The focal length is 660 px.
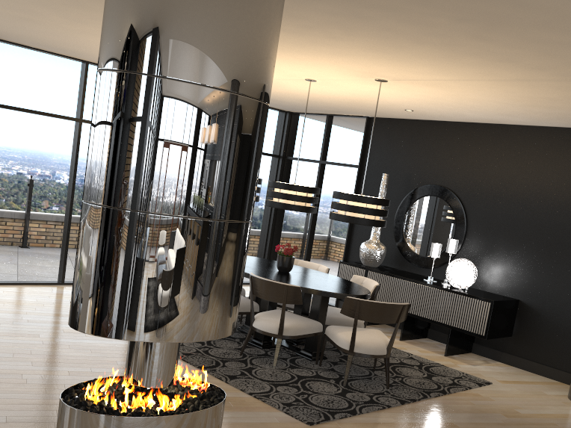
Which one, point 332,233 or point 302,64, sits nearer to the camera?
point 302,64

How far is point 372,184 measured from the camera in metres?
9.16

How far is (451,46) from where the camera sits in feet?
14.5

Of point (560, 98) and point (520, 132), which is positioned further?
point (520, 132)

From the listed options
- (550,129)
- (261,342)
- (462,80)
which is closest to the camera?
(462,80)

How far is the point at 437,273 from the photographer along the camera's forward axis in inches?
327

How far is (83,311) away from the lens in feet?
9.78

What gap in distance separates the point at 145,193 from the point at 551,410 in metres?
4.73

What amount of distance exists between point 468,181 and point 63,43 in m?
4.86

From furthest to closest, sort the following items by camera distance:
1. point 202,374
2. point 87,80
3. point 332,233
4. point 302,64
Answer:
point 332,233 → point 87,80 → point 302,64 → point 202,374

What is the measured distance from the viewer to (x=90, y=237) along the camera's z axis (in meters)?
2.97

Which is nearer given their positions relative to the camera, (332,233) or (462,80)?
(462,80)

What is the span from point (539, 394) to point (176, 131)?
512cm

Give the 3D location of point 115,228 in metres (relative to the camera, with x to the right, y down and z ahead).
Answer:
(-0.76, 0.07, 2.93)

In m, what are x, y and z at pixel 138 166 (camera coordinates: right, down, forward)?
(-0.65, -0.21, 2.92)

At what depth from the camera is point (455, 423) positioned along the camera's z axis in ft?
17.0

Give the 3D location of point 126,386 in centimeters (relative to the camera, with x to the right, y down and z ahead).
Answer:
(-77, 84, 315)

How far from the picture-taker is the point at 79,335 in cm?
605

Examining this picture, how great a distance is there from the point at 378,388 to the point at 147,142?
3725 millimetres

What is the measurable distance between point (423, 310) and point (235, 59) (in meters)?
5.34

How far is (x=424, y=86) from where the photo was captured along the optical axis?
20.1 ft

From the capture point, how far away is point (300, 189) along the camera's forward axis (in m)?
6.57

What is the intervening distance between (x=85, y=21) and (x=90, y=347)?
2.76 metres
